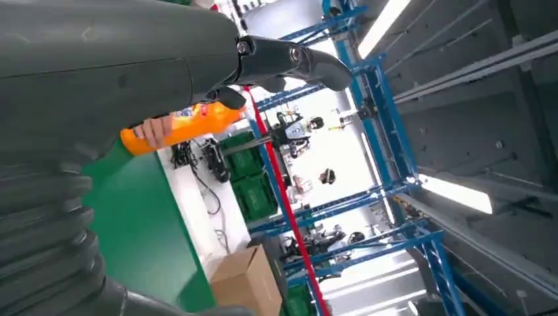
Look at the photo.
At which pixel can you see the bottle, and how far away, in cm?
(191, 126), 65.2 centimetres
